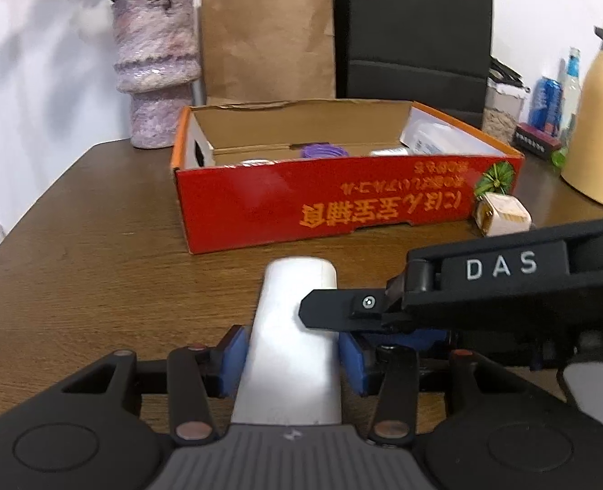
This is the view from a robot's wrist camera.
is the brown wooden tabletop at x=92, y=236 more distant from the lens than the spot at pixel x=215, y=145 no
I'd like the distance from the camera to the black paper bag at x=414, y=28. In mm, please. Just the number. 418
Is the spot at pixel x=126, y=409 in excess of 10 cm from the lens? no
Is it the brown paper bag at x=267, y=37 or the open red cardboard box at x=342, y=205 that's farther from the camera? brown paper bag
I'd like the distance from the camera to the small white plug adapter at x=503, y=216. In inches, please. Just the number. 10.4
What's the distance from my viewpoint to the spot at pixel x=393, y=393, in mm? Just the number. 74
